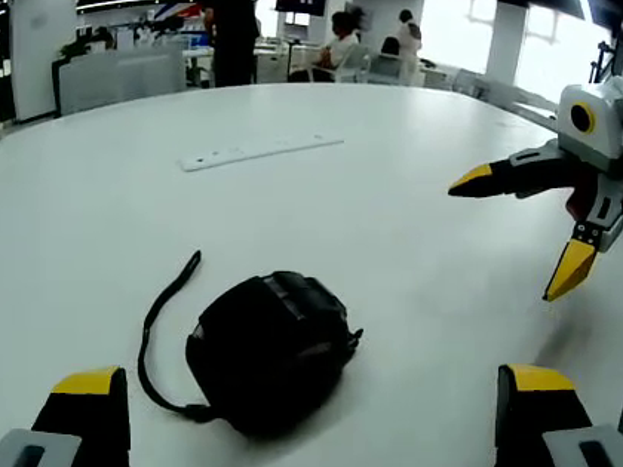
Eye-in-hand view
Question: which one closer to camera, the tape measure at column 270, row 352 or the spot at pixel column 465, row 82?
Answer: Closer: the tape measure at column 270, row 352

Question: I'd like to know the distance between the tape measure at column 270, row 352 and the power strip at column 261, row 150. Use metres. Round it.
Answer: Best guess: 0.41 m.

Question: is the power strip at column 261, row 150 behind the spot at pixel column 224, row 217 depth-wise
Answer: yes

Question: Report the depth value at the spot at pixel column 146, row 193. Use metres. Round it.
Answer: Around 0.36 m.

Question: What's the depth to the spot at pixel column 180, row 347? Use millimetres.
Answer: Close to 202 mm.

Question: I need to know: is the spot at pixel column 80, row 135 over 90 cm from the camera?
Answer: no

